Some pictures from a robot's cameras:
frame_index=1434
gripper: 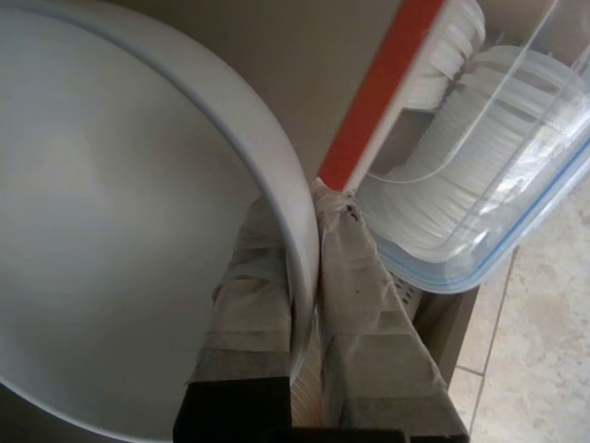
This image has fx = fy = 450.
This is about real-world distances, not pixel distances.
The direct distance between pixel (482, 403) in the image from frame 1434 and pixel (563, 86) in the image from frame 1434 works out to 22.9 inches.
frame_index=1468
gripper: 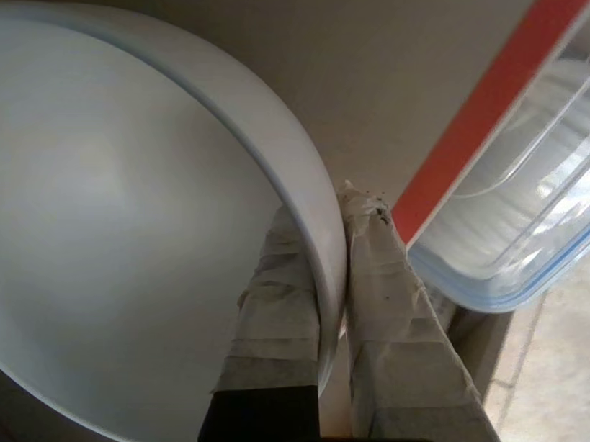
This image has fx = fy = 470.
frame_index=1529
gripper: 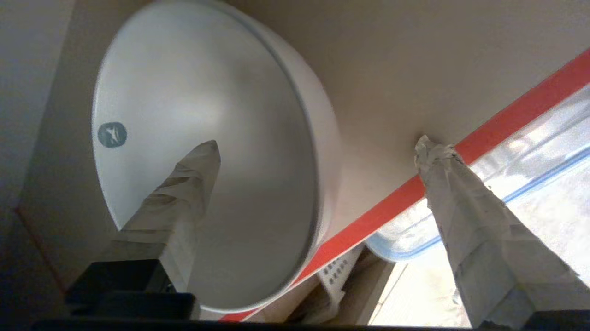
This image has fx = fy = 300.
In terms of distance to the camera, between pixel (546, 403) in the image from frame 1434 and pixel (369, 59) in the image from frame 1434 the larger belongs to pixel (546, 403) in the image from frame 1434.
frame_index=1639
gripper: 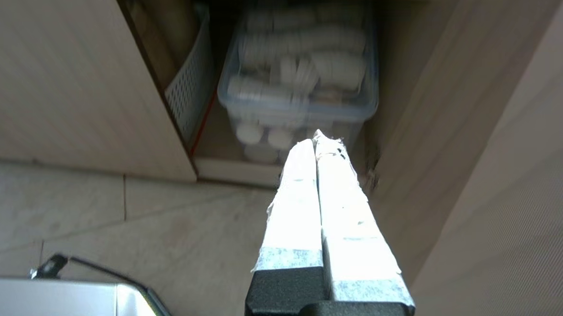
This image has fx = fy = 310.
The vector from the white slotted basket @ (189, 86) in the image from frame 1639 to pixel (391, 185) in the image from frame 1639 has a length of 19.1 inches.
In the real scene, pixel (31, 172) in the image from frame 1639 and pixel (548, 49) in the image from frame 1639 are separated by 42.8 inches, point to point.
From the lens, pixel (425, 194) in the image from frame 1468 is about 5.1 inches away.
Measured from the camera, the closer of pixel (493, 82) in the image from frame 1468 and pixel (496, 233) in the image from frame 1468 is pixel (493, 82) in the image from frame 1468.
